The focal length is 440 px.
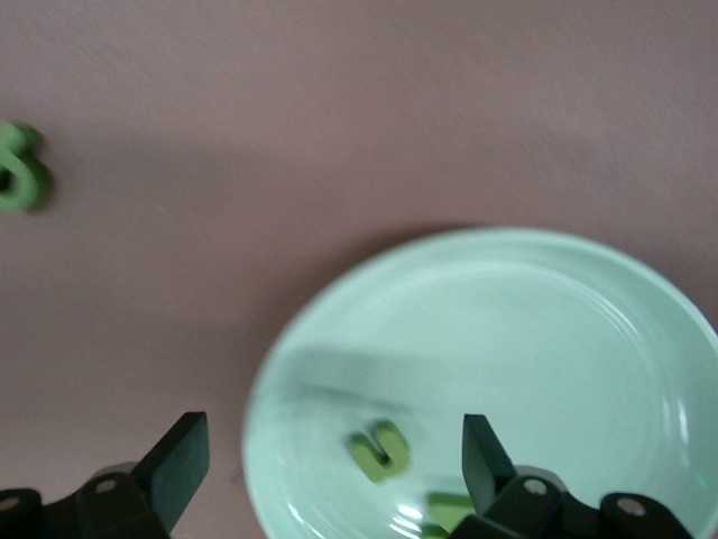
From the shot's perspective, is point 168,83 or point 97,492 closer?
point 97,492

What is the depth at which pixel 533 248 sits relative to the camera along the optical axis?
0.158 meters

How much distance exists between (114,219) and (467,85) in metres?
0.152

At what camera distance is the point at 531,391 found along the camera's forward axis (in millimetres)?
192

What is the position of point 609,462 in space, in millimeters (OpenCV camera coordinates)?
(114, 87, 199)

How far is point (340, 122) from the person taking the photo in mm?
167

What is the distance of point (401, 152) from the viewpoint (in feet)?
0.556

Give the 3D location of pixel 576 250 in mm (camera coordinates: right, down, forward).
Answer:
(76, -8, 153)

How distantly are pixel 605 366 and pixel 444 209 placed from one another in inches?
3.86

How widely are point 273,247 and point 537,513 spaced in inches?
5.18

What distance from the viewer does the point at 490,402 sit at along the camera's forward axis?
194mm

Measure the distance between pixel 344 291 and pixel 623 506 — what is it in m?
0.100

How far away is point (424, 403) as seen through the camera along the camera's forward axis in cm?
19.5

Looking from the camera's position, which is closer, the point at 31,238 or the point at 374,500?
the point at 31,238

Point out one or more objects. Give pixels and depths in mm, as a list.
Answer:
- green letter (379, 453): 200 mm
- plate (537, 327): 183 mm

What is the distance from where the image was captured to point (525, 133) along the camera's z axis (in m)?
0.166

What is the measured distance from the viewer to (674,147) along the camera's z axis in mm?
166
